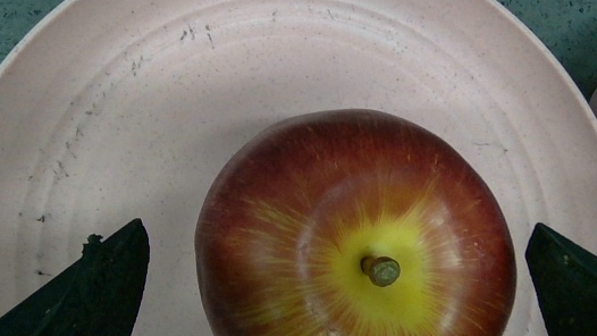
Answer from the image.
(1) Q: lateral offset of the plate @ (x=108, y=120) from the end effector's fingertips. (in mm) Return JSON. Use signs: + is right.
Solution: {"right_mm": -77}
